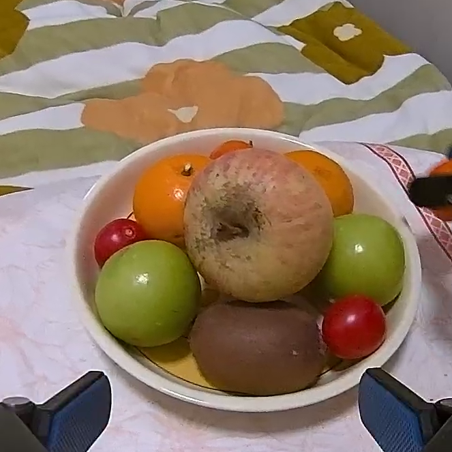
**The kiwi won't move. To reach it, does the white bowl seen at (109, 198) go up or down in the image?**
Down.

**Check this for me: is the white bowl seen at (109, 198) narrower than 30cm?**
Yes.

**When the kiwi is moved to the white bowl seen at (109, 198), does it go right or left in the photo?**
Left.

